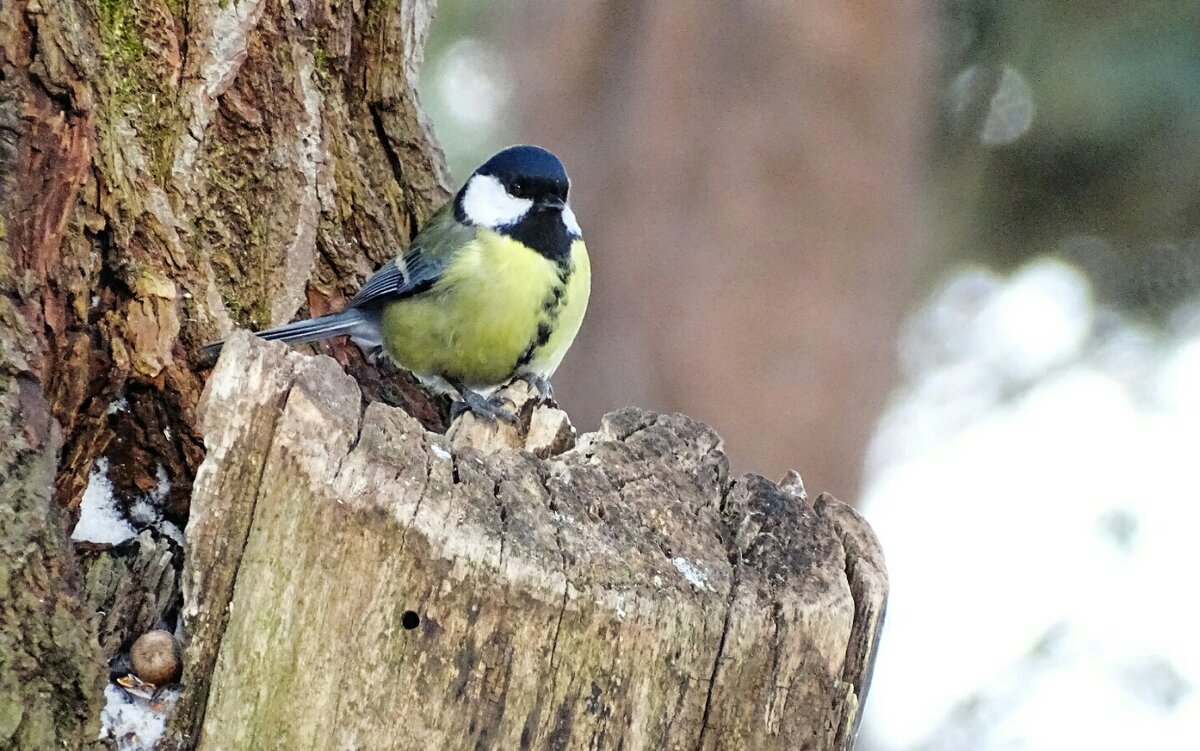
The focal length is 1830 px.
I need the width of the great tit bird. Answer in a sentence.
I'd put it at 6.2cm.
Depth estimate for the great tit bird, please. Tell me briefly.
About 53.8cm.
